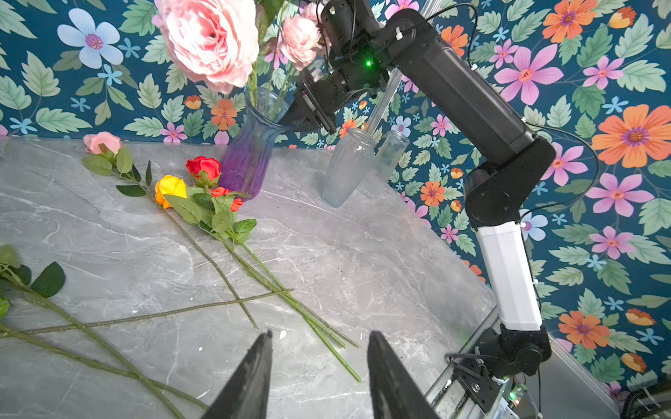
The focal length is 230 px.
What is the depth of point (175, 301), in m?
0.35
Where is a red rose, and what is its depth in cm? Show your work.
Position in the image: (199, 164)
Edge pixels: (201, 182), (204, 157)
Span in the image = √((204 − 201)² + (182 − 157)²) = 25 px
Physical span ≈ 4.9 cm
Distance = focal length × physical span ÷ span in the image = 230 × 4.9 ÷ 25 = 45.1 cm
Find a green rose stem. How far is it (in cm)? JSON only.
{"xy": [54, 350], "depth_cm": 26.9}
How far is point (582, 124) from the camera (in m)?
0.55
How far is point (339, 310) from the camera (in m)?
0.45
